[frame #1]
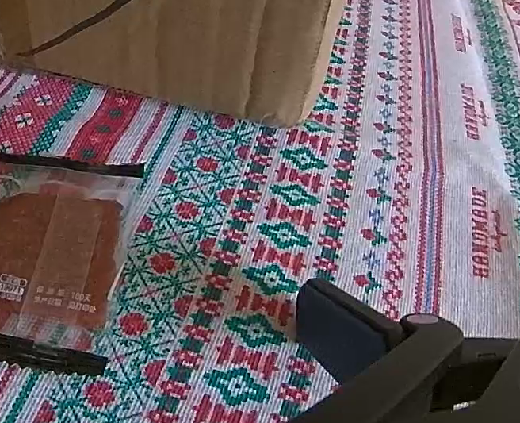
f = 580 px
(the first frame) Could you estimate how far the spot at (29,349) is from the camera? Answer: 13.5 cm
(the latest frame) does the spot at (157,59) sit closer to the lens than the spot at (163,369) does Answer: no
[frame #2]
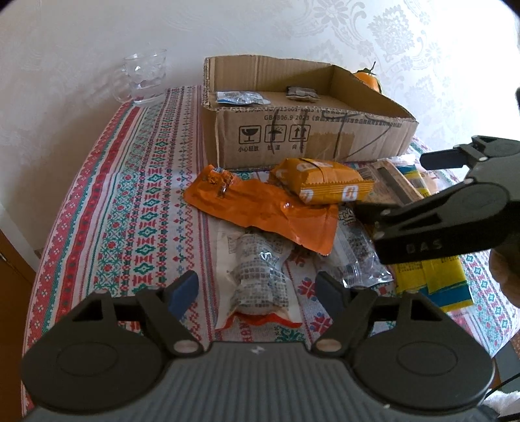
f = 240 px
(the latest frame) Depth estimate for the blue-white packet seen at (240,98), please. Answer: 31.1 cm
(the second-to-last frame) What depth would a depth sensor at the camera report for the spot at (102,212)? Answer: 16.6 cm
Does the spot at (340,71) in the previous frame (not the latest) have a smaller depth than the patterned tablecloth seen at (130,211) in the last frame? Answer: no
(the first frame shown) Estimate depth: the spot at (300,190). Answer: 19.5 cm
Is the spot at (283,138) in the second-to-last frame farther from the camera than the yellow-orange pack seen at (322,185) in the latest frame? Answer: yes
